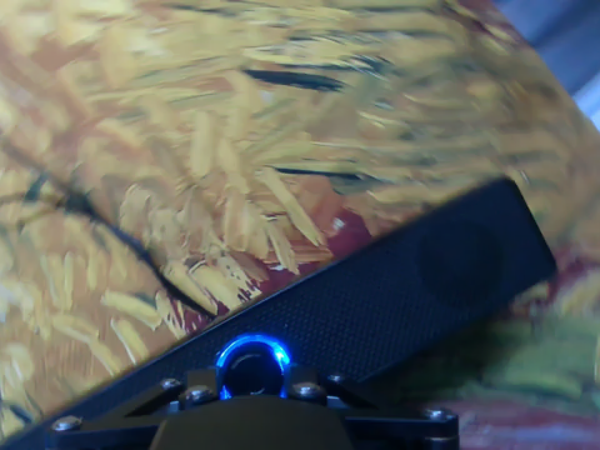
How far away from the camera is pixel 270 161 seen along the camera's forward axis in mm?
327

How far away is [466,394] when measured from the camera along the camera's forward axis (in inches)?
12.36

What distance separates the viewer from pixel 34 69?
1.092 feet

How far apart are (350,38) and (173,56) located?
10.6cm

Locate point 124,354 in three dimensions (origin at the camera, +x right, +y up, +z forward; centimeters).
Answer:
(-10.0, -7.3, 31.6)

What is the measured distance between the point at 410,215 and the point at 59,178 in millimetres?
206

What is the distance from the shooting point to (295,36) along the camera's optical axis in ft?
1.100

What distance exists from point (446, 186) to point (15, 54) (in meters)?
0.269

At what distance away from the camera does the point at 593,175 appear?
0.327m

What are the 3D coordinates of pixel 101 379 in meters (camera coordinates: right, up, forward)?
(-0.112, -0.087, 0.314)

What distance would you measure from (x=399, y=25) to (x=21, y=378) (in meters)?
0.298

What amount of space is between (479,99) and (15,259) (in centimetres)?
28.4

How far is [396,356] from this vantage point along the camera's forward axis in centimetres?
25.4

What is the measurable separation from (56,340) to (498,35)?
1.013 ft

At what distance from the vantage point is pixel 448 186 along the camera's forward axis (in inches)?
12.81

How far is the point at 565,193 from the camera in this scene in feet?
1.069

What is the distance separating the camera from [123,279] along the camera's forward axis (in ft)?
1.050

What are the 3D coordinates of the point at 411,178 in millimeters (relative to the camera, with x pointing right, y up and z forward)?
(64, 27, 326)
